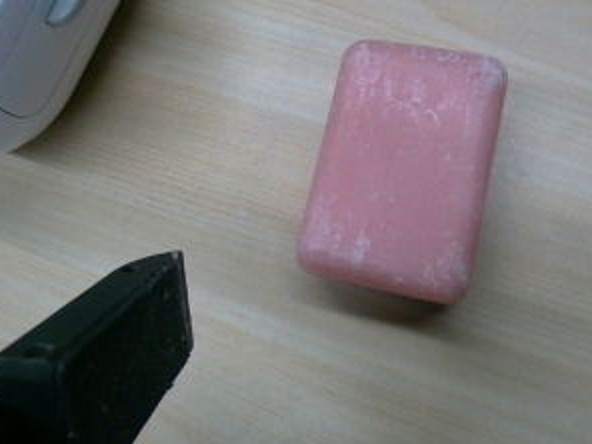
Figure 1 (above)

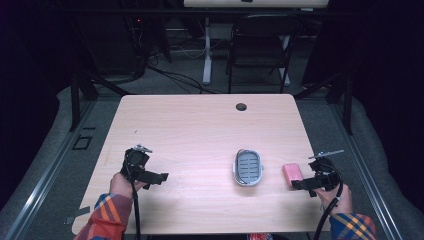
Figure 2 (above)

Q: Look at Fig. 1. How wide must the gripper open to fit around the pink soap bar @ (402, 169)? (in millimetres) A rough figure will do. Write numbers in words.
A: fifty millimetres
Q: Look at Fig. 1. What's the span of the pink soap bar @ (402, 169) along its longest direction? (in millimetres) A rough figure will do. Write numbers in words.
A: seventy-five millimetres
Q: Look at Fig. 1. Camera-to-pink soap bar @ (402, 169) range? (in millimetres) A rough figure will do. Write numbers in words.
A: one hundred twenty-six millimetres
